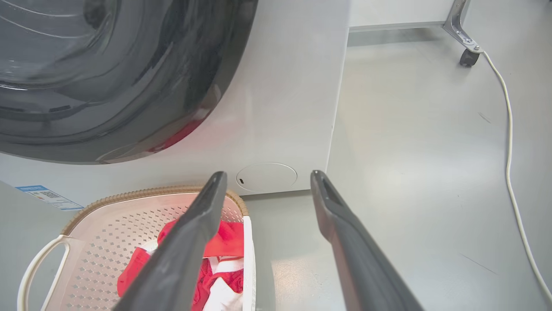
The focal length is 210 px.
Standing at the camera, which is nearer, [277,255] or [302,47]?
[302,47]

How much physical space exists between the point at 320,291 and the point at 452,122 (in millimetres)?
541

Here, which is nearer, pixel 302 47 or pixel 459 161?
pixel 302 47

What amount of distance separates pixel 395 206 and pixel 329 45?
0.344 m

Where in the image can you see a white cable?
(509, 151)

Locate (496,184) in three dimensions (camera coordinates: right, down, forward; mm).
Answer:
(457, 25, 431)

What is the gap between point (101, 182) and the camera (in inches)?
14.77

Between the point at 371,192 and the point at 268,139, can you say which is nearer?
the point at 268,139

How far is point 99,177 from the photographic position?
363 mm

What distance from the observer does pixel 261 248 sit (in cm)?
41.9

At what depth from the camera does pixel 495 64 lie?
0.683 metres

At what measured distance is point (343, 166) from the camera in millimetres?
508

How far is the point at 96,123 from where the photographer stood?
9.41 inches

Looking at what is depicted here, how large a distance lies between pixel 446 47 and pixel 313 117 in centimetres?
84.4

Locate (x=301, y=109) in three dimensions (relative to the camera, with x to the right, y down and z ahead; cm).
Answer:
(3.2, -8.5, 28.8)

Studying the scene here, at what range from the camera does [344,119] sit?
0.603 metres

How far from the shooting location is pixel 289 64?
23.7cm

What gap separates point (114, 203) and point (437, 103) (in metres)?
0.800
